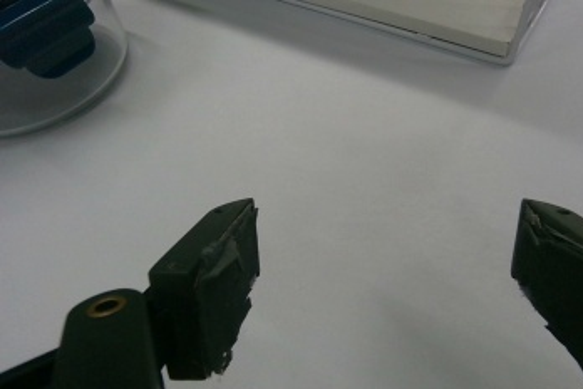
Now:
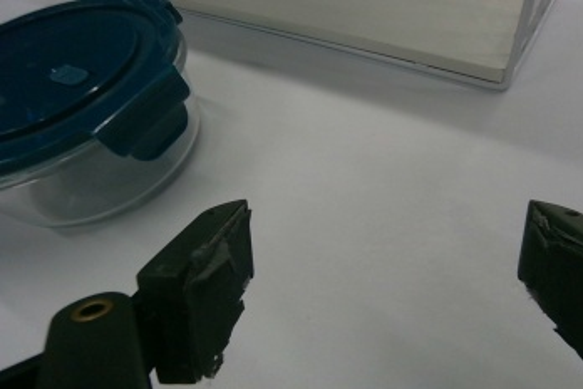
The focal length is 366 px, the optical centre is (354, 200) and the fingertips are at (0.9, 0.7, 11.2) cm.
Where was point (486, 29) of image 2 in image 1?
[492, 1]
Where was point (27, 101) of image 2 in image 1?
out of view
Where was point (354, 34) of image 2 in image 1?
[353, 0]
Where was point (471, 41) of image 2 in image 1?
[476, 12]
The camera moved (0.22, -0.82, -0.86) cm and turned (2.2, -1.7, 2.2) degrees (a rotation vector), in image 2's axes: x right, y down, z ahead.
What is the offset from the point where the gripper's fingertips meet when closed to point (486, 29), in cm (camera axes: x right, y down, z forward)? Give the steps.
Same point in image 1: (492, 1)
Lens distortion: small
With the camera's turn undone = (492, 1) rotated by (-2.2, 1.7, -2.2) degrees = (494, 11)
Disparity in y = 11 - 29 = -18 px
Pixels from centre = 11 - 200 = -189 px
Depth = (focal length * move down - pixels from centre * move ahead) / disparity = (366 * (-0.82) - (-189) * (-0.86)) / (-18) = (-300.12 - 162.54) / (-18) = -462.66 / (-18) = 25.7 cm
Right of the camera: about 9.4 cm
Down from the camera: about -12.2 cm
Offset = (right, down, depth) - fingertips = (9.4, -12.2, 25.7) - (0.9, 0.7, 11.2) = (8.5, -12.9, 14.5) cm
Between the fingers? no
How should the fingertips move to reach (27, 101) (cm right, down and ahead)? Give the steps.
Same point in image 1: out of view, so can't triangulate
Depth: about 16.6 cm
Right of the camera: about -15.0 cm
Down from the camera: about -4.6 cm
Offset = (right, down, depth) - fingertips = (-15.0, -4.6, 16.6) - (0.9, 0.7, 11.2) = (-15.9, -5.3, 5.4) cm
Between the fingers? no
